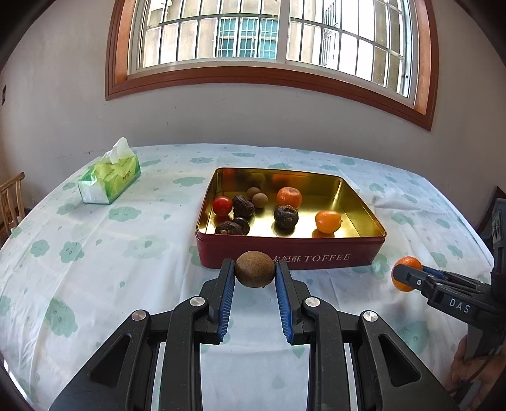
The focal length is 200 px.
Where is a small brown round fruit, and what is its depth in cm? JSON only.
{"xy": [253, 266], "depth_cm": 11.2}
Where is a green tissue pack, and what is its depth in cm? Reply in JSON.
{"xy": [118, 168], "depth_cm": 31.9}
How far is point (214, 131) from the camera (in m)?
0.693
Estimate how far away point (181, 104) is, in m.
0.628
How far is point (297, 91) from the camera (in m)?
0.597
